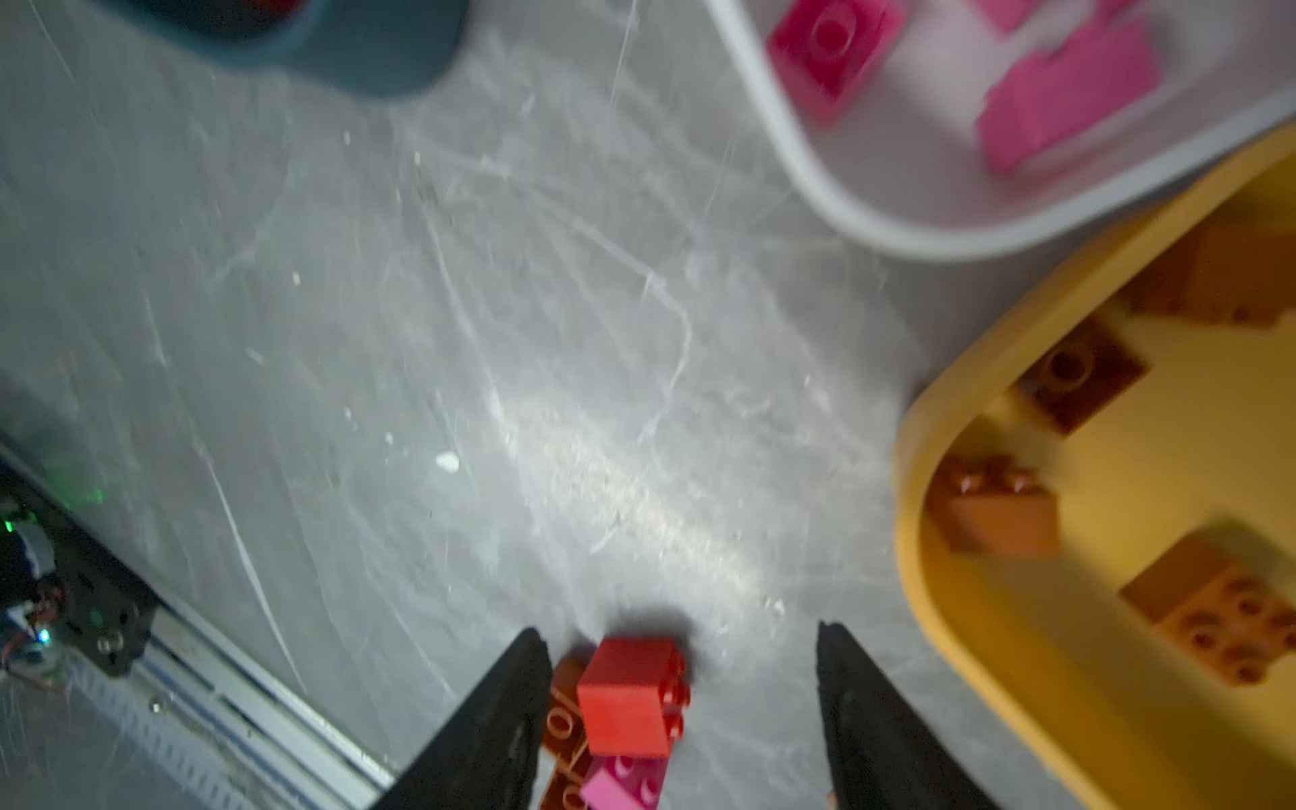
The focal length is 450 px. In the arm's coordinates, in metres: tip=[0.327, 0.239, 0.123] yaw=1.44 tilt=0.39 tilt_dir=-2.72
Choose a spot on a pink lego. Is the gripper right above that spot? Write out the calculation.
Pink lego: at (1064, 91)
Spot straight below the gripper: (730, 484)
Error right in the picture ~ 0.097 m
Error up in the picture ~ 0.130 m
Picture right, in the arm's axes = (cos(yaw), sin(yaw)) = (cos(1.44), sin(1.44)) = (0.130, 0.991)
Picture up, in the arm's axes = (-sin(yaw), cos(yaw)) = (-0.991, 0.130)
Move = error right * picture right + error up * picture up = 0.097 * (0.130, 0.991) + 0.130 * (-0.991, 0.130) = (-0.116, 0.113) m
Goal = tip + move = (0.327, 0.239) + (-0.116, 0.113) = (0.211, 0.352) m
Length of the move = sqrt((-0.116)**2 + 0.113**2) = 0.162 m
Lined up (within 0.02 m)? 0.162 >= 0.02, so no
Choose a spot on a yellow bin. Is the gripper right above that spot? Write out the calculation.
Yellow bin: at (1181, 460)
Spot straight below the gripper: (730, 484)
Error right in the picture ~ 0.161 m
Error up in the picture ~ 0.022 m
Picture right, in the arm's axes = (cos(yaw), sin(yaw)) = (cos(1.44), sin(1.44)) = (0.130, 0.991)
Picture up, in the arm's axes = (-sin(yaw), cos(yaw)) = (-0.991, 0.130)
Move = error right * picture right + error up * picture up = 0.161 * (0.130, 0.991) + 0.022 * (-0.991, 0.130) = (-0.001, 0.162) m
Goal = tip + move = (0.327, 0.239) + (-0.001, 0.162) = (0.326, 0.401) m
Length of the move = sqrt((-0.001)**2 + 0.162**2) = 0.162 m
Lined up (within 0.02 m)? 0.162 >= 0.02, so no
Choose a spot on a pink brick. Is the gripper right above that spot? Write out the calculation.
Pink brick: at (623, 780)
Spot straight below the gripper: (730, 484)
Error right in the picture ~ -0.044 m
Error up in the picture ~ -0.127 m
Picture right, in the arm's axes = (cos(yaw), sin(yaw)) = (cos(1.44), sin(1.44)) = (0.130, 0.991)
Picture up, in the arm's axes = (-sin(yaw), cos(yaw)) = (-0.991, 0.130)
Move = error right * picture right + error up * picture up = -0.044 * (0.130, 0.991) + (-0.127) * (-0.991, 0.130) = (0.120, -0.060) m
Goal = tip + move = (0.327, 0.239) + (0.120, -0.060) = (0.447, 0.179) m
Length of the move = sqrt(0.120**2 + (-0.060)**2) = 0.134 m
Lined up (within 0.02 m)? 0.134 >= 0.02, so no
